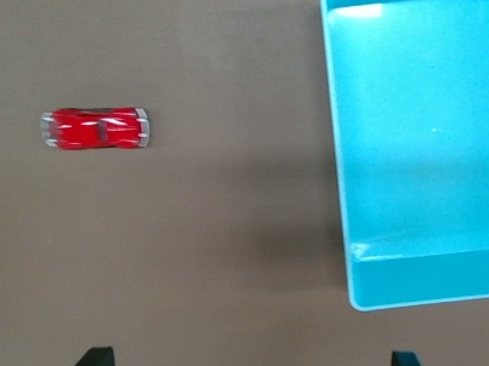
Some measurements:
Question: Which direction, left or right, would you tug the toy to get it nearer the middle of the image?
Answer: Right.

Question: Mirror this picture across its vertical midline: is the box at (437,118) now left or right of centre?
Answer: Left.

